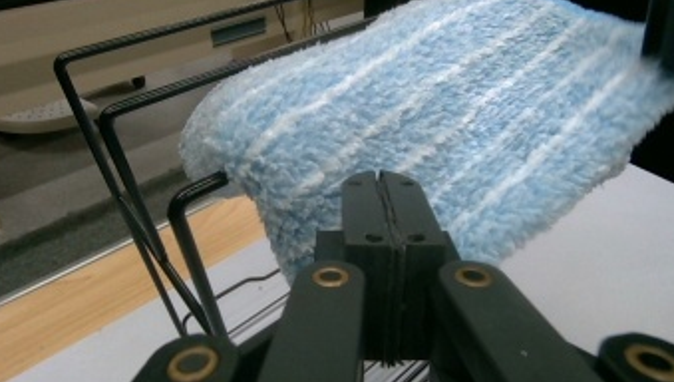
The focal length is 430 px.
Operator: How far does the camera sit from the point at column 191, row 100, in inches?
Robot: 73.0 in
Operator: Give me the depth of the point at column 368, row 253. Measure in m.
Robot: 0.077 m
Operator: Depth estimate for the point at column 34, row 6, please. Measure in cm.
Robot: 106.5 cm
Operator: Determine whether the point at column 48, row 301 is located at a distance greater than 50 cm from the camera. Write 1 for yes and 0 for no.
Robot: 0
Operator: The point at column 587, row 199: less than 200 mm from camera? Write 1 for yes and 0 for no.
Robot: 0
